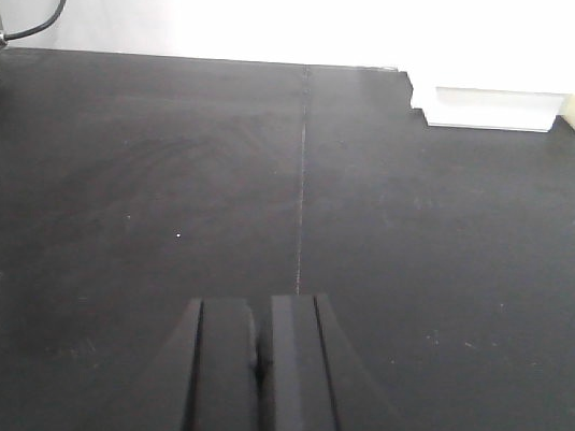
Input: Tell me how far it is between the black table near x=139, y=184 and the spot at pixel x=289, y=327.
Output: 38.2 centimetres
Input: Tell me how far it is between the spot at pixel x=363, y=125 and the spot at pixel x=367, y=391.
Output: 52.5 centimetres
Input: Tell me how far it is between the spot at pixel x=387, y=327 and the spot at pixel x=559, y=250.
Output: 16.7 centimetres
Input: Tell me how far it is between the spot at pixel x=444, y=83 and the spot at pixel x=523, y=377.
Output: 32.9 centimetres
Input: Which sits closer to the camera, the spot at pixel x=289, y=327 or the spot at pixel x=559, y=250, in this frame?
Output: The spot at pixel x=289, y=327
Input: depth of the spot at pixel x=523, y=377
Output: 30.8 centimetres
